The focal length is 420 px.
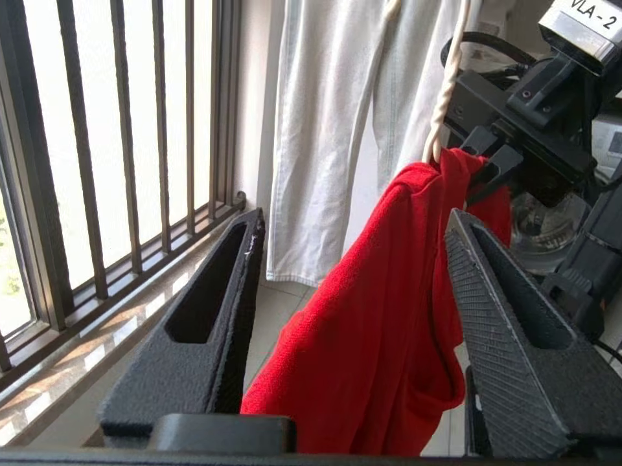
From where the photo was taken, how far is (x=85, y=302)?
101.8 cm

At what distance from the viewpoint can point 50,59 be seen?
811 mm

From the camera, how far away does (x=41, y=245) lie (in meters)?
0.851

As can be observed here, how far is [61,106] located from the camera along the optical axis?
0.845 m

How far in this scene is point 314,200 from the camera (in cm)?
95.6

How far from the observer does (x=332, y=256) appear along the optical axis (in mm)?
992

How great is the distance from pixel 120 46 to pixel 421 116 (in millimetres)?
649

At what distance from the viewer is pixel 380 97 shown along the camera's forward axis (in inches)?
33.28

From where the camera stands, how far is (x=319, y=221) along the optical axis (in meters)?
0.961

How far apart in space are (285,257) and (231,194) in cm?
58.3

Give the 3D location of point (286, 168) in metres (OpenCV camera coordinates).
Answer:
(-0.056, -0.145, 0.954)

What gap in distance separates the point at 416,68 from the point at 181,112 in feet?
2.219

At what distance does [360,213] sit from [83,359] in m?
0.724

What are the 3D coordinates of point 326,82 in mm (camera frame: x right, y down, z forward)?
(30, -311, 877)

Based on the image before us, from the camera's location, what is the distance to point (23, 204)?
0.815 metres

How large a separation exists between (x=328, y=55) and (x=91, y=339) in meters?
0.838

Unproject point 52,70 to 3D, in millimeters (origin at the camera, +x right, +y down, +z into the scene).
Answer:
(-495, -311, 819)

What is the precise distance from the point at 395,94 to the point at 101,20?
62.2cm
